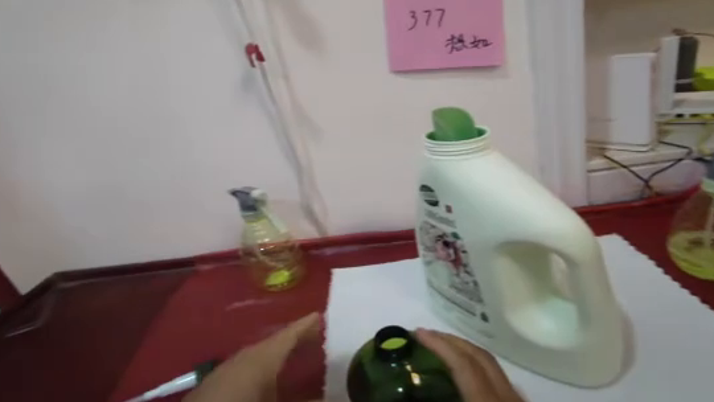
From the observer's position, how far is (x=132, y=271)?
26.54 inches

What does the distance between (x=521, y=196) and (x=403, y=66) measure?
28.4 centimetres

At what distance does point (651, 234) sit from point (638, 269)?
0.12m

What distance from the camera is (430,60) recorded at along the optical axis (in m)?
0.48

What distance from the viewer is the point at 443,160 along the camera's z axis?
1.099 ft

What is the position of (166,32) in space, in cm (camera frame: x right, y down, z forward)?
(-22.7, -26.3, 46.4)

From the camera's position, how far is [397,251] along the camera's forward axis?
0.63 meters

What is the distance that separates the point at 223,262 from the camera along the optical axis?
639 mm

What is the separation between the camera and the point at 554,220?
304mm

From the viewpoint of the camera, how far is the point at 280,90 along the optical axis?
505mm

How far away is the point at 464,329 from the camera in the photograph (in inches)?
16.99

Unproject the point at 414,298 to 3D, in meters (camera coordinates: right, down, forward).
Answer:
(0.066, 0.142, 0.500)

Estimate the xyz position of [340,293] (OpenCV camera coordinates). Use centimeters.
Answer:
(-1.9, 14.3, 53.4)

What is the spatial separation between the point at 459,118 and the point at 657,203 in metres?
0.42

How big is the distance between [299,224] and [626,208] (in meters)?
0.47

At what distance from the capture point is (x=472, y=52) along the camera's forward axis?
47.1 centimetres
